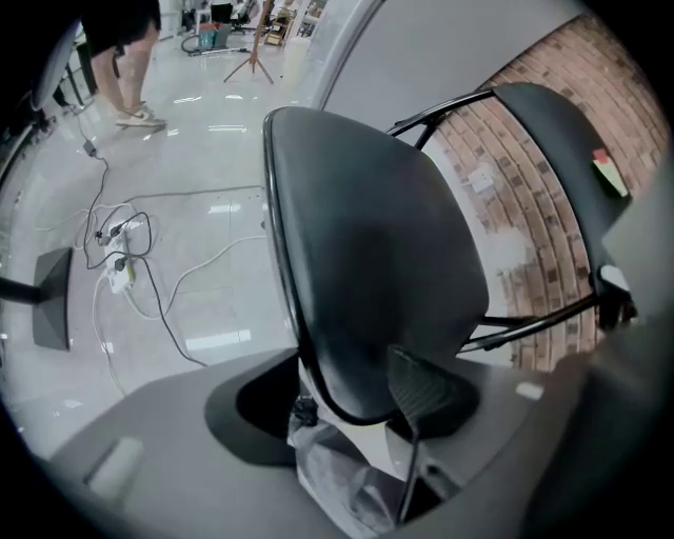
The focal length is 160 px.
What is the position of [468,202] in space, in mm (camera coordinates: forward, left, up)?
(531, -521, 281)

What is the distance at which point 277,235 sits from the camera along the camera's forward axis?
0.09 m

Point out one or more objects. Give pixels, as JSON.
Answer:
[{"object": "seat", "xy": [370, 243]}]

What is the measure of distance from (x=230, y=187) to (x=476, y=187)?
965mm

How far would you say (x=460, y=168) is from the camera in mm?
522

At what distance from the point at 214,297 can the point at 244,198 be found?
364 mm

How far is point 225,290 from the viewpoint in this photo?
42.4 centimetres

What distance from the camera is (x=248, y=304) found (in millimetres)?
436

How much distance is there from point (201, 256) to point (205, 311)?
17.6 centimetres

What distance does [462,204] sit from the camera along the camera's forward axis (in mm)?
552

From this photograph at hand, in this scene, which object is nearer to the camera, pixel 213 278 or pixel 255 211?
pixel 213 278

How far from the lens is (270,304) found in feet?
1.50

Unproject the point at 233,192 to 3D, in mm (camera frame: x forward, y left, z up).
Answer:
(496, 409, 294)

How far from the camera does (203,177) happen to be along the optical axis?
0.46 meters

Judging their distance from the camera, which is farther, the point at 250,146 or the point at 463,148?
the point at 250,146

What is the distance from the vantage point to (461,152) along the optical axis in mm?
496

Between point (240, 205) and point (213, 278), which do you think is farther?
point (240, 205)

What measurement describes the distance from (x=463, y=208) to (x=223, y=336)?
0.99 meters
